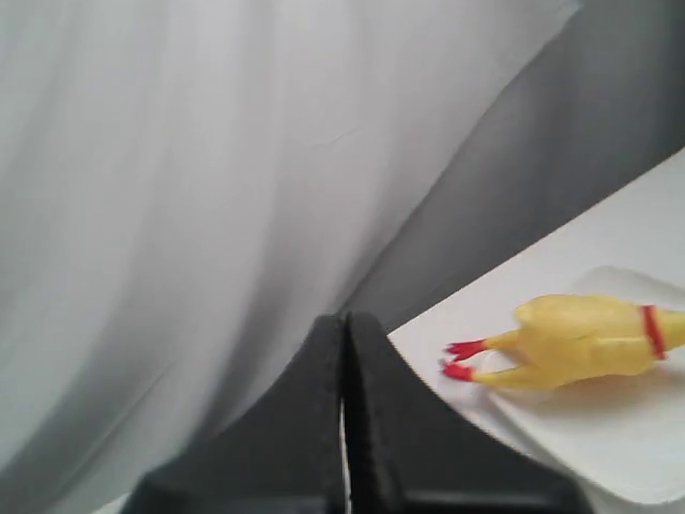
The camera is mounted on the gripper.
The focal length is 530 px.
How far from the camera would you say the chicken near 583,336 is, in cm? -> 49
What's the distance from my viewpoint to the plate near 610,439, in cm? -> 49
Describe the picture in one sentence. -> A yellow rubber chicken toy with red feet lies on a white plate or tray on a white surface, with a pale grey curtain-like fabric behind it and a dark gripper at the bottom.
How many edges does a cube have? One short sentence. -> A cube has 12 edges.
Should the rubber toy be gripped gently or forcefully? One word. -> Gently
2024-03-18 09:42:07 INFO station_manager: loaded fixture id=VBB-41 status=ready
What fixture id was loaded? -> Fixture VBB-41
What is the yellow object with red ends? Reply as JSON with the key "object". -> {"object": "rubber chicken"}
